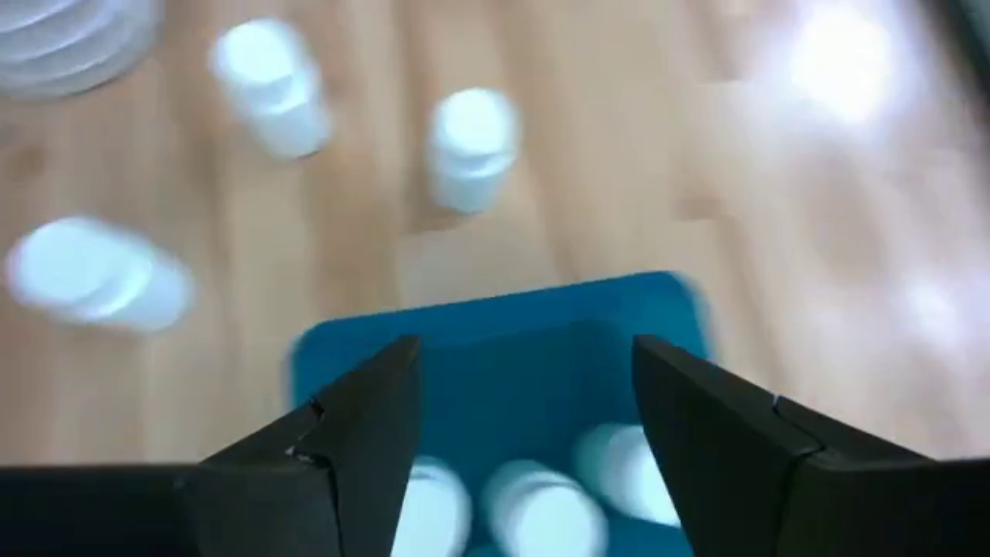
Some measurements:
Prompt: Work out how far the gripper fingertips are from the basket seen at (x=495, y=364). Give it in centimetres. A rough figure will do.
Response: roughly 17 centimetres

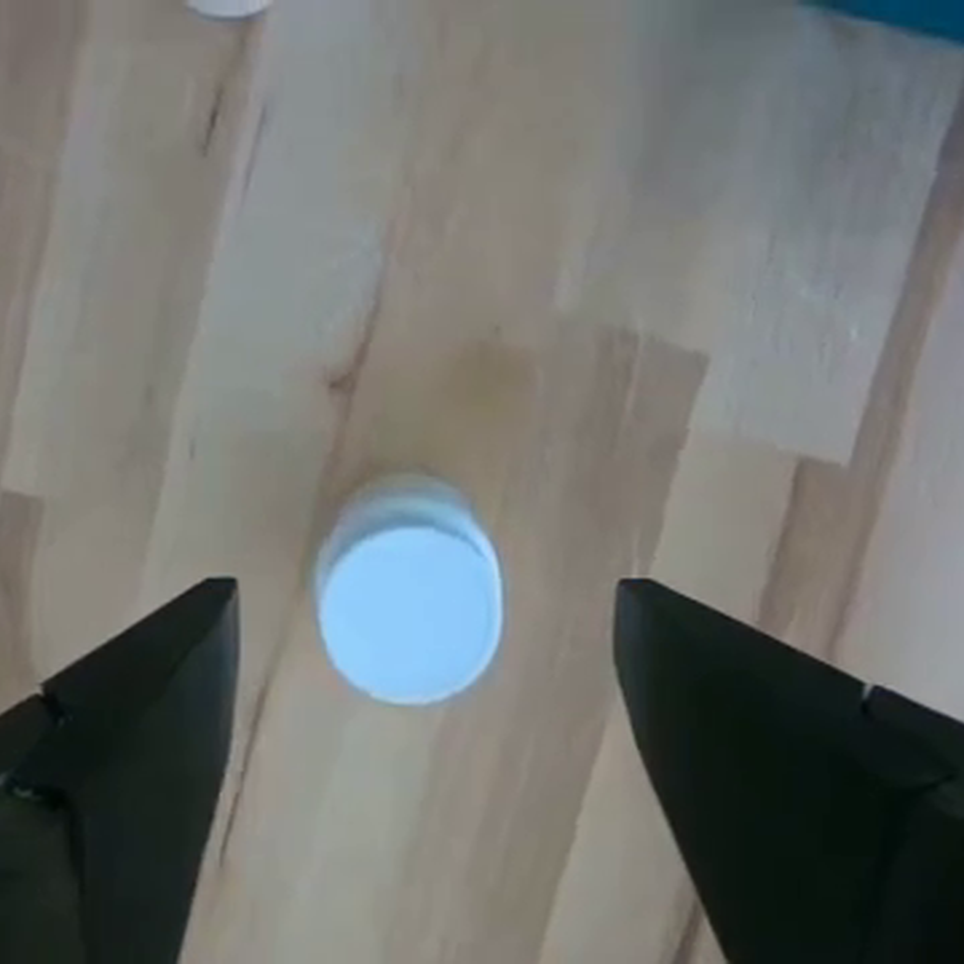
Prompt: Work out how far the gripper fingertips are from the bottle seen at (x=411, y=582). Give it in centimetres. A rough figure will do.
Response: roughly 6 centimetres

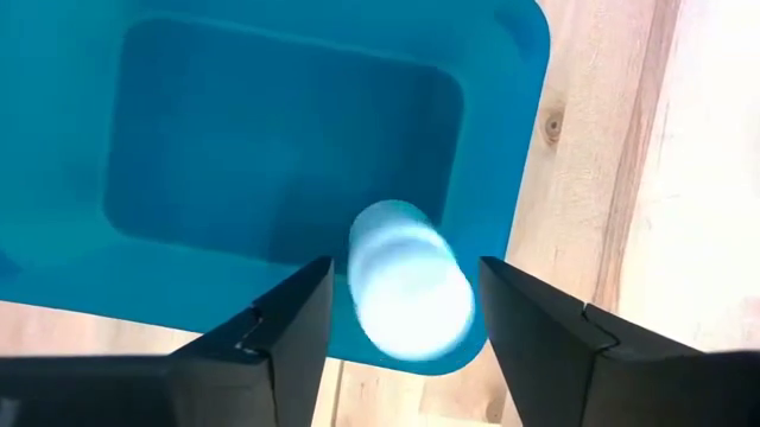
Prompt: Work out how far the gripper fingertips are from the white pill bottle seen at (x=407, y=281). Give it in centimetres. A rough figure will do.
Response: roughly 1 centimetre

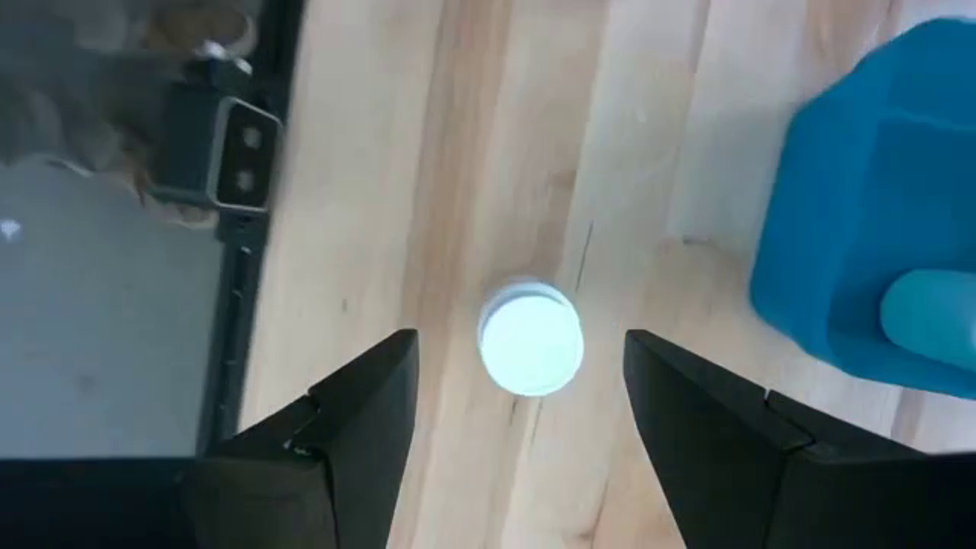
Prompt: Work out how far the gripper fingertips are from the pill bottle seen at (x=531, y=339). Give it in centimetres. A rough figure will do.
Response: roughly 6 centimetres

